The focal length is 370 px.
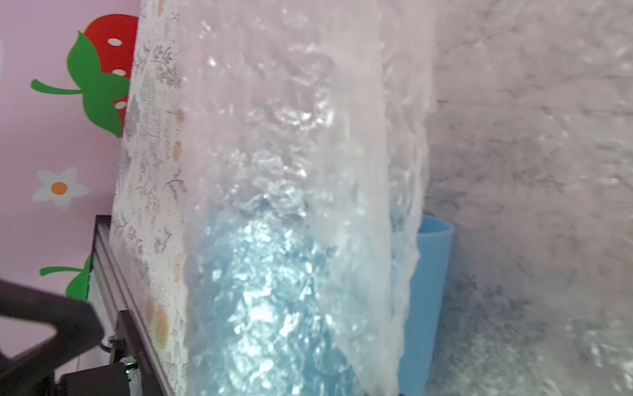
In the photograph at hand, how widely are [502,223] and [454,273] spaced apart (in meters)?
0.027

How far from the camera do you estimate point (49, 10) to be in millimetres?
553

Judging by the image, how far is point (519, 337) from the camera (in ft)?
0.377

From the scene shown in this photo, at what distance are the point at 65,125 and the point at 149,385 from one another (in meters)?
0.389

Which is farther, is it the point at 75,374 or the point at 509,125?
the point at 75,374

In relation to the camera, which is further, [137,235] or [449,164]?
[137,235]

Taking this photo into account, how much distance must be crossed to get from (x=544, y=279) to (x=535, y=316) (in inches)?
0.46

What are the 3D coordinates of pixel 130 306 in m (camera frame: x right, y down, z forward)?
(-0.217, 0.122, 0.493)

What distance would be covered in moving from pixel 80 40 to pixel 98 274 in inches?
12.29

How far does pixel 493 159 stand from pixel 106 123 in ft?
2.073

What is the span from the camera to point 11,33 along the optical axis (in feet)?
1.780

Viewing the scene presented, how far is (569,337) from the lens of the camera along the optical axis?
103 mm

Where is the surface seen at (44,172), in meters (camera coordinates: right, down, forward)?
(-0.380, -0.032, 0.612)

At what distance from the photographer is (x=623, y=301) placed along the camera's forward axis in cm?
9.2

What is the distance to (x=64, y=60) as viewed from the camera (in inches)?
22.80

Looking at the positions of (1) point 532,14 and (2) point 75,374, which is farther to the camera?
(2) point 75,374

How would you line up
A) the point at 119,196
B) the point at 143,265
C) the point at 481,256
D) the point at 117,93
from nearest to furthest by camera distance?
the point at 481,256
the point at 143,265
the point at 119,196
the point at 117,93

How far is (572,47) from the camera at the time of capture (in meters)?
0.108

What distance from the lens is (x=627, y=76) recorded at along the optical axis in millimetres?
95

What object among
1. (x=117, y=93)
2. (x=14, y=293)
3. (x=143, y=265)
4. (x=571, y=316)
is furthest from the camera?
(x=117, y=93)

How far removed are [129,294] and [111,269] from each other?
0.302ft

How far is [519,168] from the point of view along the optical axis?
0.119 meters

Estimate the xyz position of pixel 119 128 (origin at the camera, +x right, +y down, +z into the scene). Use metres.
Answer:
(-0.295, -0.098, 0.642)
